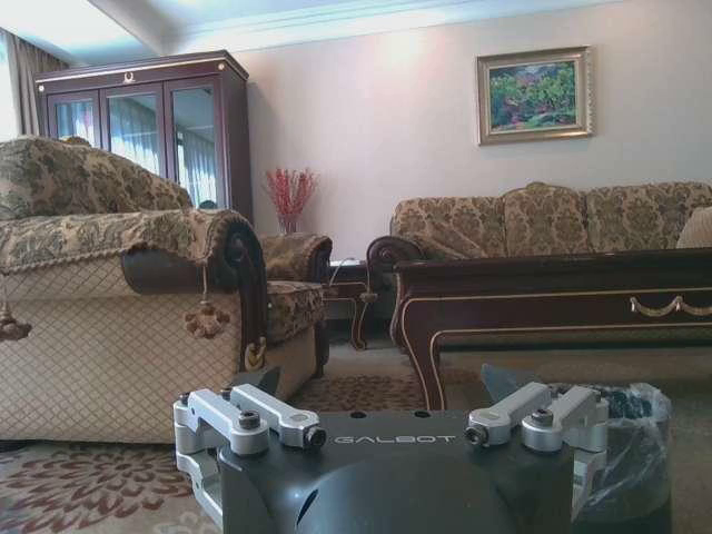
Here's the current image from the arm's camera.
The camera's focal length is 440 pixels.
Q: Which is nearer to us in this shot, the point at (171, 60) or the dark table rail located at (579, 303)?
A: It's the dark table rail located at (579, 303).
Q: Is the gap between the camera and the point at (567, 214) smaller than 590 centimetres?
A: yes
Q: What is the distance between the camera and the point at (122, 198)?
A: Maybe 157.5 centimetres.
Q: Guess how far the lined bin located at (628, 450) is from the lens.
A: That's 61.9 centimetres.
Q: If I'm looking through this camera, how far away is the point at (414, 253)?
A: About 236.2 centimetres from the camera.
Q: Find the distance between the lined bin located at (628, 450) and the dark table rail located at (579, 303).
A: It comes to 60.5 centimetres.
